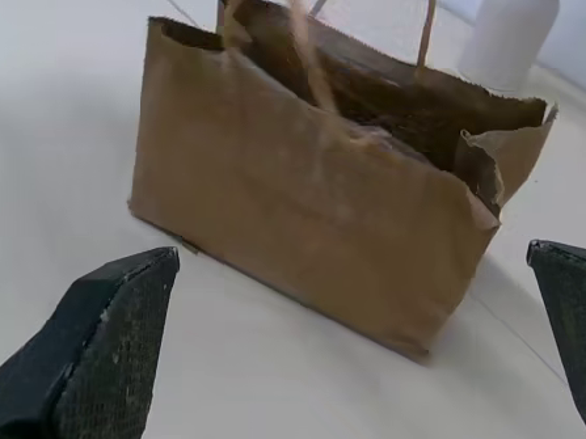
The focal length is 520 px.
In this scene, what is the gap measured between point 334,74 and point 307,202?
7.5cm

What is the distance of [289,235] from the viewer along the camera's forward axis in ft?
0.885

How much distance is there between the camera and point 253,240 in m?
0.282

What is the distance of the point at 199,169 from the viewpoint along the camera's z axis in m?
0.274

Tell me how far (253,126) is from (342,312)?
0.357 feet

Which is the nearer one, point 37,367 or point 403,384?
point 37,367

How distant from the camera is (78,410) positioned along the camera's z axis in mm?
61

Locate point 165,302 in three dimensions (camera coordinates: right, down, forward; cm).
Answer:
(-2.4, 1.5, 9.7)

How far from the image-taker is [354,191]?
0.243 m

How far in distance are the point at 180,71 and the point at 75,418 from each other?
0.214m

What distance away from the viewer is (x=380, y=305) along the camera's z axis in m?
0.267

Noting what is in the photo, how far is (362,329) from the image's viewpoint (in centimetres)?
27.8

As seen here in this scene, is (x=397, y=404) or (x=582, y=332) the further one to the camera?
(x=397, y=404)

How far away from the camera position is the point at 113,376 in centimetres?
7.2

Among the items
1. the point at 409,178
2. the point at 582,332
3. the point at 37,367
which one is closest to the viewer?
the point at 37,367

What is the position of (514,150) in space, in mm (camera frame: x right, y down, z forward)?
(103, -32, 239)

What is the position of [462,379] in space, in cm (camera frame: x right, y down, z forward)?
(8.9, 8.4, 27.0)

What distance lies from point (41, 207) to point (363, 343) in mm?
205

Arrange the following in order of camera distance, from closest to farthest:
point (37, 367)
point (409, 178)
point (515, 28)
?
point (37, 367), point (409, 178), point (515, 28)

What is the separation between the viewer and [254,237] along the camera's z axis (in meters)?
0.280

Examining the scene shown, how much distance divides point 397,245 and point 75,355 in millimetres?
199

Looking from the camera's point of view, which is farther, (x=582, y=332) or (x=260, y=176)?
(x=260, y=176)
